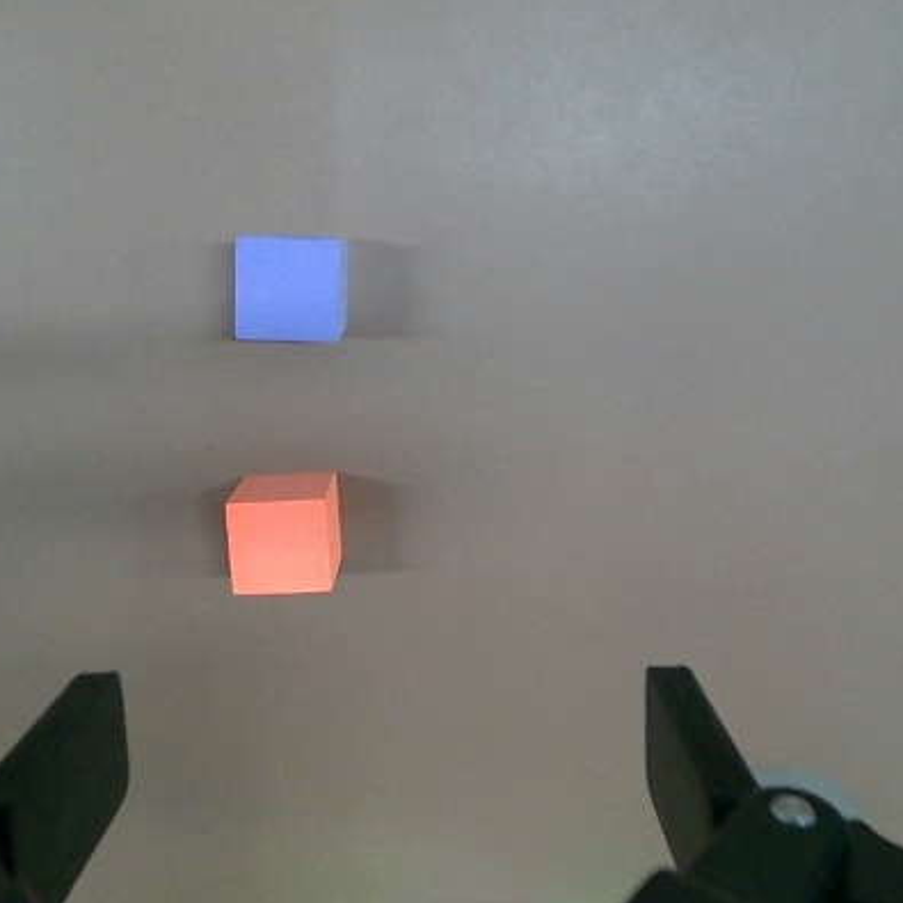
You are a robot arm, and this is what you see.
If the orange block at <284, 529> were nudged toward the picture's centre line, which way would it travel, right or left? Answer: right
If the image centre were the origin and the x-axis pointed right, would the orange block at <284, 529>'s x value be positive or negative? Answer: negative
